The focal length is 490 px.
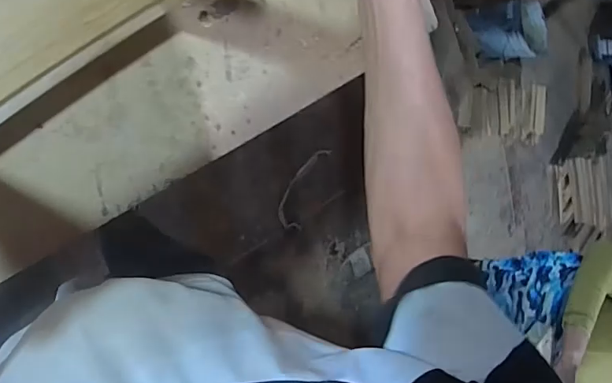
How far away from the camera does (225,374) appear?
10.73 inches

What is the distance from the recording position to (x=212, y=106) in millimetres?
554

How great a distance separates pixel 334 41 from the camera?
25.49 inches

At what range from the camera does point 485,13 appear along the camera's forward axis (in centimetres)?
218.2

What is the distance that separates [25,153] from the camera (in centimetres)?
43.7

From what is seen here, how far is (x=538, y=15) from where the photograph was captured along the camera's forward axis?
81.45 inches

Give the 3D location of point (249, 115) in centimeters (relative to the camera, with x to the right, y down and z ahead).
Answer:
(-6.8, -9.1, 58.2)

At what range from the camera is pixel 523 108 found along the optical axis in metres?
2.102

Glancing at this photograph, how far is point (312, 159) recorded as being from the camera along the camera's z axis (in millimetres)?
1536

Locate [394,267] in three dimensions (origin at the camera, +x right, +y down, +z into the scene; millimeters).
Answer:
(72, 58, 377)

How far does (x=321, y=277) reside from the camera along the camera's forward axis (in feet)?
5.596
